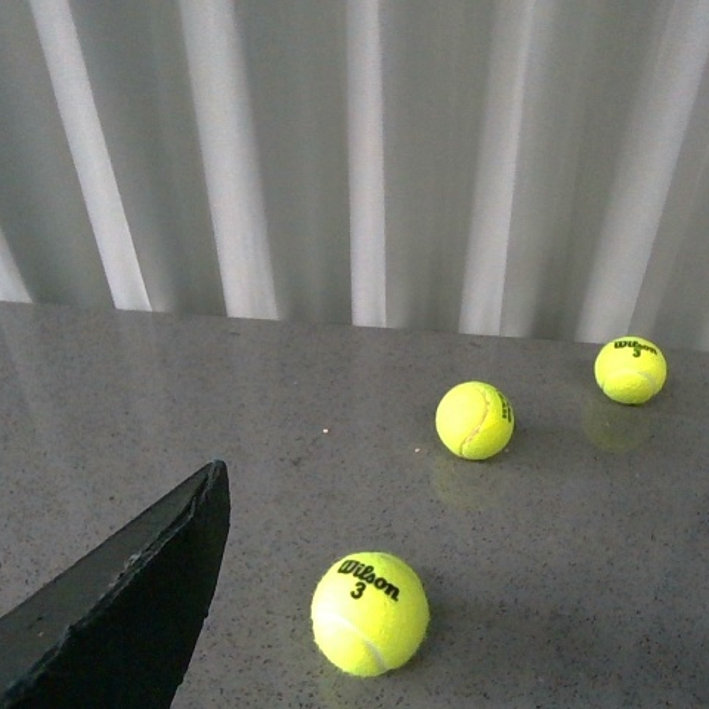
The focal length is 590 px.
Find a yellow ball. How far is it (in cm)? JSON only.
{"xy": [629, 362], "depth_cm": 57.8}
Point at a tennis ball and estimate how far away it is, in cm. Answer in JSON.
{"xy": [371, 606], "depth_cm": 32.2}
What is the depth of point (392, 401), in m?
0.589
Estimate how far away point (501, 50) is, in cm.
55.3
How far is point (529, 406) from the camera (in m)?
0.595
